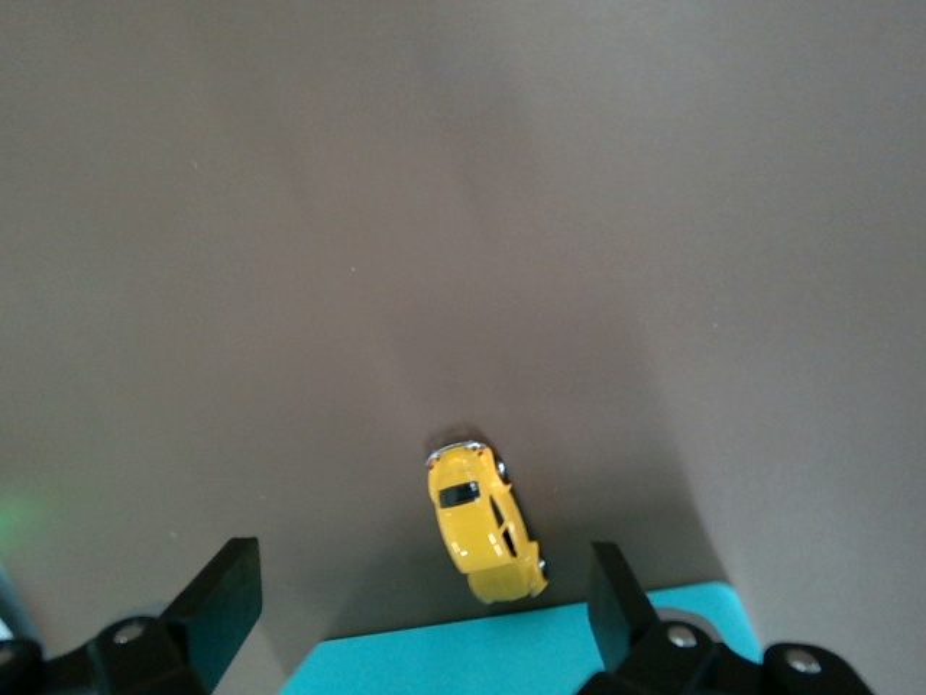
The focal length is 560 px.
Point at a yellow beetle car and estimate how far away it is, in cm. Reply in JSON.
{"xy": [486, 523], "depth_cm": 31.8}
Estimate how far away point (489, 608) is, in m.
0.373
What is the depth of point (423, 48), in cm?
28.9
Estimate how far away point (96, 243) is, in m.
0.367
